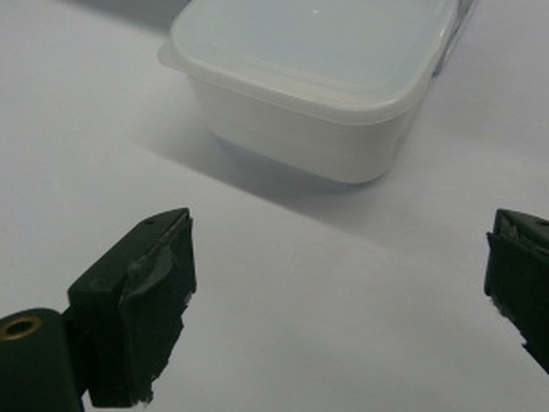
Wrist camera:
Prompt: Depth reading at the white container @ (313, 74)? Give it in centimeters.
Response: 17 centimeters.

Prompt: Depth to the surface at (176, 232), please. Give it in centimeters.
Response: That's 9 centimeters.

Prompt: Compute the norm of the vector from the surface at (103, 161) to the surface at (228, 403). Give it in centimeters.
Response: 16 centimeters or so.

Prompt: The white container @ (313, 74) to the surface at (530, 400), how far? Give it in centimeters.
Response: I get 16 centimeters.

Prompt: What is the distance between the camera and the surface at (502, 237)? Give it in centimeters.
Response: Approximately 8 centimeters.

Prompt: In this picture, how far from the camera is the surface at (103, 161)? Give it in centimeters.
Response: I'd estimate 24 centimeters.

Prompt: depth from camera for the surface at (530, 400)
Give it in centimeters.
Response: About 15 centimeters.

